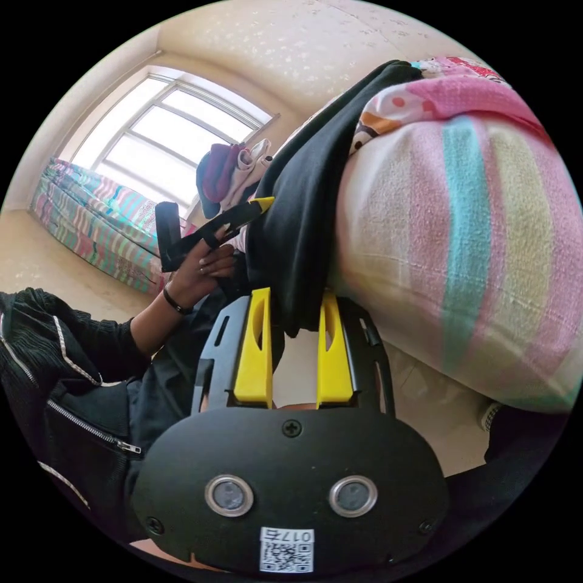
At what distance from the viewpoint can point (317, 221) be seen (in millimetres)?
122

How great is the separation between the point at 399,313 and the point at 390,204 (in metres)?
0.077

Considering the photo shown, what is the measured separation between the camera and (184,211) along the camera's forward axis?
1351 mm

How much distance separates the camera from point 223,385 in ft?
0.200

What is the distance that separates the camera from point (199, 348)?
305 mm

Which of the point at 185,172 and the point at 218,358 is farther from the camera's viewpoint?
the point at 185,172

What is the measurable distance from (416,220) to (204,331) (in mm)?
374

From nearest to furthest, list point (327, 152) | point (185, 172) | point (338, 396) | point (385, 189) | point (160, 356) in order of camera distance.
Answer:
point (338, 396), point (385, 189), point (327, 152), point (160, 356), point (185, 172)

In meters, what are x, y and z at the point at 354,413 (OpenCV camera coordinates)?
(0.021, 0.039, 0.047)

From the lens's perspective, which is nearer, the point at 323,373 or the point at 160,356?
the point at 323,373

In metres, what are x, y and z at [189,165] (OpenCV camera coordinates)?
(-1.033, -1.318, 1.216)

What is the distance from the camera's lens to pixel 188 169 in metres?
1.247

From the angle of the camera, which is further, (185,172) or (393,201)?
(185,172)

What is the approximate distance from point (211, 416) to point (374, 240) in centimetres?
12.2

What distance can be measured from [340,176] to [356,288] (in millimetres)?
95

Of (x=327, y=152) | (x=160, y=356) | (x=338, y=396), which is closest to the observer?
(x=338, y=396)

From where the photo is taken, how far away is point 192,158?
1.218 meters

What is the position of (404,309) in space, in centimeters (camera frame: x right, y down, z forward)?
(8.0, 0.9, 10.5)

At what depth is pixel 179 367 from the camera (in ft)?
0.886

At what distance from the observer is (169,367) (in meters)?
0.268

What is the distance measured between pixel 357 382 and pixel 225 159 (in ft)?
2.495

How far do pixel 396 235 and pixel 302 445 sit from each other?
4.20 inches

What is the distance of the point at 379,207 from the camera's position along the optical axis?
8.6 centimetres
